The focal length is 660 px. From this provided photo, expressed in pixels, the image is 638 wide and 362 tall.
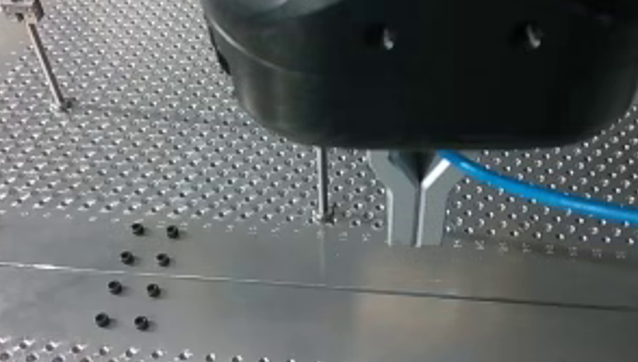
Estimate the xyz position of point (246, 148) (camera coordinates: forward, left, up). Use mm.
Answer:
(654, 71, 32)

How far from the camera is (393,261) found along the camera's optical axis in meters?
0.557

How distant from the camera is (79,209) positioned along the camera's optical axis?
60.5 centimetres

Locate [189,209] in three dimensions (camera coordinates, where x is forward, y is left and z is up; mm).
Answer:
(602, 116, -25)

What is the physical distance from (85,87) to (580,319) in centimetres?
54.0

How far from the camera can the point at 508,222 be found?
583mm

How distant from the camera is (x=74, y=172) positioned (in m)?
0.635

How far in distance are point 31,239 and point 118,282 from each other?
95mm

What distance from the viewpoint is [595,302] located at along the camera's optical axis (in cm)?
52.4

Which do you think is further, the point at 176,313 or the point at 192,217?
the point at 192,217

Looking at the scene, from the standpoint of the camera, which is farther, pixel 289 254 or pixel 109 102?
pixel 109 102

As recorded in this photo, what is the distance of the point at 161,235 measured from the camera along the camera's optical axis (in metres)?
0.582

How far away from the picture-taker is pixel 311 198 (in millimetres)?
609

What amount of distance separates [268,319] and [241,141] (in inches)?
8.12

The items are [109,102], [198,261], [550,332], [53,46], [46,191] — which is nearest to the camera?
[550,332]

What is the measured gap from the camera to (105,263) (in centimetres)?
56.3

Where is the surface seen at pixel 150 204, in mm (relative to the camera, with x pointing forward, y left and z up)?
(607, 151, -22)

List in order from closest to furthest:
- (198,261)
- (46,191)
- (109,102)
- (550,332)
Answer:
(550,332)
(198,261)
(46,191)
(109,102)

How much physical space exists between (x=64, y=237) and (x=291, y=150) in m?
0.217

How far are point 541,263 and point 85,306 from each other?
0.374 metres

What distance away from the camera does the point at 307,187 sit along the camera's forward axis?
0.617m

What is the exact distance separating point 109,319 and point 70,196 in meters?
0.144

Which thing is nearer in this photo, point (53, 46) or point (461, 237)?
point (461, 237)
